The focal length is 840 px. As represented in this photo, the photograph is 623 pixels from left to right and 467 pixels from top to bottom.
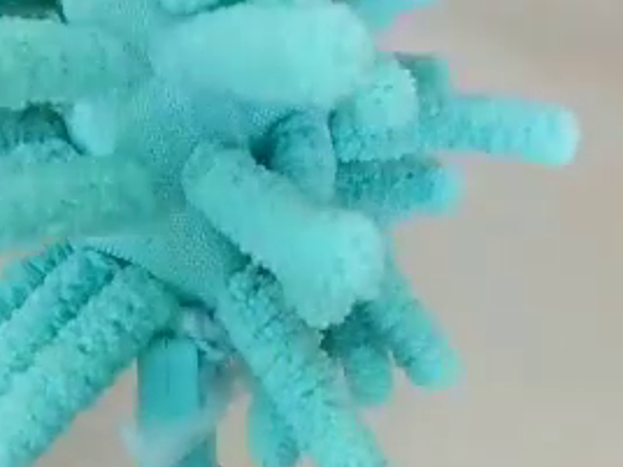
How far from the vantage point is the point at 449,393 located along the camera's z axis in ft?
1.19

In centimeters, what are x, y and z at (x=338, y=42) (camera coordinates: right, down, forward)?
(0.3, -2.1, 9.4)

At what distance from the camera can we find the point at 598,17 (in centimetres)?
33.2

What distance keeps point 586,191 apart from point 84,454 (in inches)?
9.50

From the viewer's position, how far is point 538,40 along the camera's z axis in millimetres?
329

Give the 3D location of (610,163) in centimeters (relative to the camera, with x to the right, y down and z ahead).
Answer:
(12.9, -3.2, 35.1)

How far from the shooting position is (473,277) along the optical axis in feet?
1.15

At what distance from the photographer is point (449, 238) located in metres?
0.34

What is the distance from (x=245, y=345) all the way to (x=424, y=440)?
0.28 metres

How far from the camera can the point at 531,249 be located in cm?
35.4

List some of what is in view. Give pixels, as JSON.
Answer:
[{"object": "duster", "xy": [168, 105]}]

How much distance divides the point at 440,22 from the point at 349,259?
24.4 centimetres

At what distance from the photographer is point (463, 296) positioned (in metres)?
0.35

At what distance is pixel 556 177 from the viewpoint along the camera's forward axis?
34.7cm
